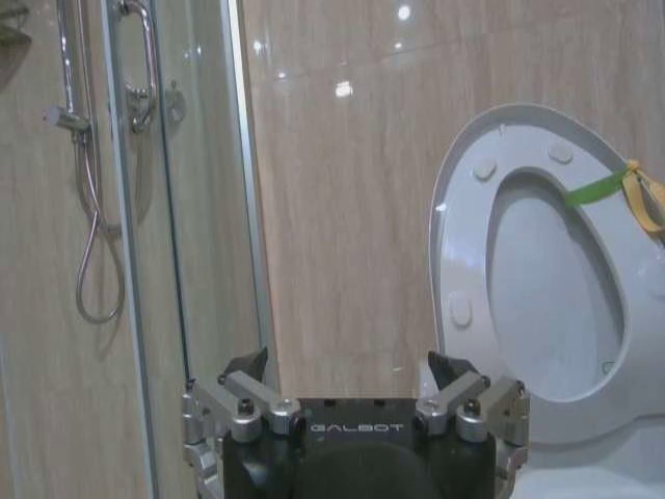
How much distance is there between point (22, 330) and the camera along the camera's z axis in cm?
100.0

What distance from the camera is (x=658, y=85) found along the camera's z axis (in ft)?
2.565

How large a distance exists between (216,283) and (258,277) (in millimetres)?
185

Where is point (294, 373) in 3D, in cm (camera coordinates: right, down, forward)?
(-9.4, 23.1, 86.9)

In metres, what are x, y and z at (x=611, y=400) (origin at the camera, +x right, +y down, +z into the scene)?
(0.397, 0.156, 0.469)

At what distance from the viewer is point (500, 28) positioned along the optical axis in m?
0.851

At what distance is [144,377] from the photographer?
17.72 inches

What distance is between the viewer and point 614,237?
53.2cm

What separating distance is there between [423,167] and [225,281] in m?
0.526

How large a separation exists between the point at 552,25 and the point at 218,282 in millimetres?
925

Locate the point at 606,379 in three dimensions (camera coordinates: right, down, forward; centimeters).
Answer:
(39.8, 13.7, 47.8)

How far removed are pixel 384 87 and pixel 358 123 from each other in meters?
0.097

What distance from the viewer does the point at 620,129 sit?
794mm

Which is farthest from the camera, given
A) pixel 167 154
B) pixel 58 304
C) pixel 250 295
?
pixel 58 304

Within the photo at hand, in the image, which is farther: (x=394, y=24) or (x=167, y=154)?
(x=394, y=24)

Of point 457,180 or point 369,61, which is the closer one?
point 457,180

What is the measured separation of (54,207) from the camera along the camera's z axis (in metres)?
0.979

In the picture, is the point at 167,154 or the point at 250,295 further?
the point at 250,295

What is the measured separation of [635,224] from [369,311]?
531mm

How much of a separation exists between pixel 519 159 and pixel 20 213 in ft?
4.301

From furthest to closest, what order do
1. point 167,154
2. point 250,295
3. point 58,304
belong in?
point 58,304
point 250,295
point 167,154

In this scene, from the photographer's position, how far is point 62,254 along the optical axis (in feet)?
3.203

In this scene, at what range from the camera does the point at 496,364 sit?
50.6 centimetres
